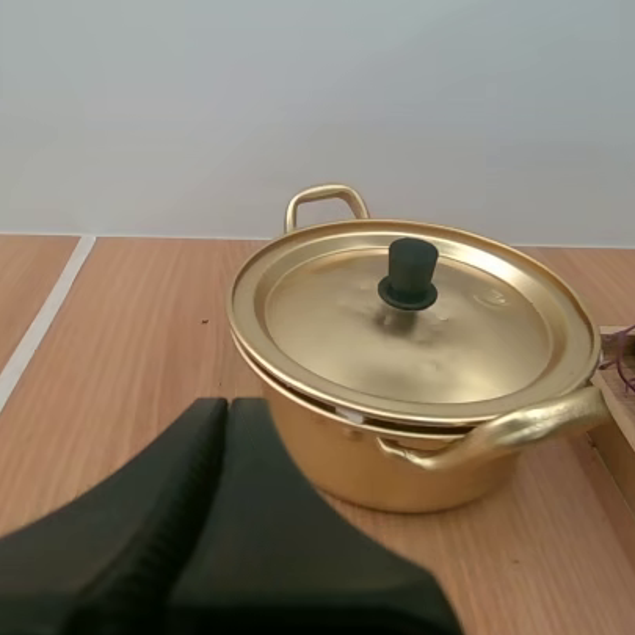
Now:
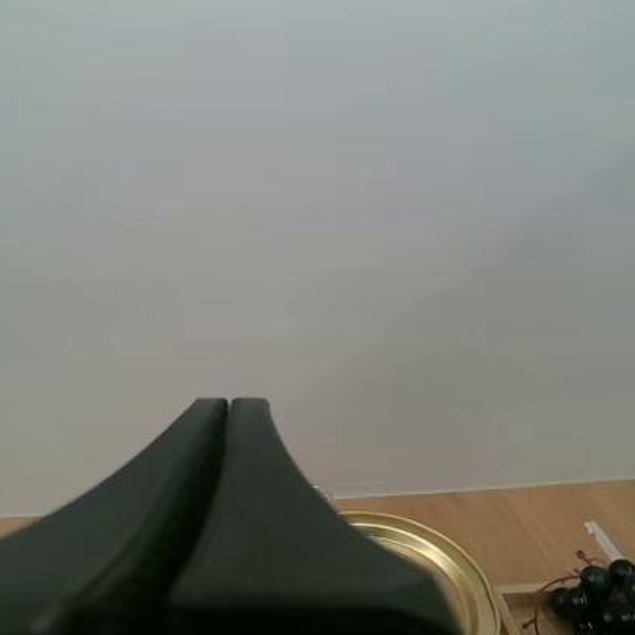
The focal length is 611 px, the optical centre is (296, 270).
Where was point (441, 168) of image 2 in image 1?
out of view
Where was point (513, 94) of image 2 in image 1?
out of view
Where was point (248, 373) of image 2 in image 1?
[261, 60]
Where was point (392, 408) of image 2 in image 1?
[443, 127]
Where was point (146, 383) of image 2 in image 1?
[126, 62]
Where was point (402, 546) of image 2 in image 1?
[455, 259]
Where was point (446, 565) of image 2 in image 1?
[515, 280]
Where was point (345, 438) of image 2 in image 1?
[379, 163]
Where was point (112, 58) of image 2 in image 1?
out of view
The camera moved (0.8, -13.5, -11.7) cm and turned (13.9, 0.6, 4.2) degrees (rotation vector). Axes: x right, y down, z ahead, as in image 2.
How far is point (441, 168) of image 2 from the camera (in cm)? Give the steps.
Match in image 1: out of view, so can't triangulate
Estimated depth ≈ 52.0 cm
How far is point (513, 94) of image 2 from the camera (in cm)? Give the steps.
Match in image 1: out of view, so can't triangulate
Estimated depth ≈ 50.6 cm
